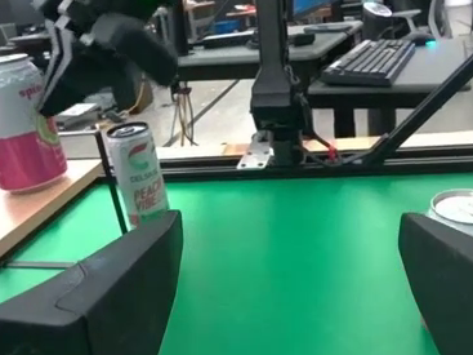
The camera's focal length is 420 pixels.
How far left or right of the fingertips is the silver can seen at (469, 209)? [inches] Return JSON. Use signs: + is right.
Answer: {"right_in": 6.1}
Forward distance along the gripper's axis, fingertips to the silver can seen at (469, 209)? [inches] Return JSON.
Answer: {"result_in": 7.5}
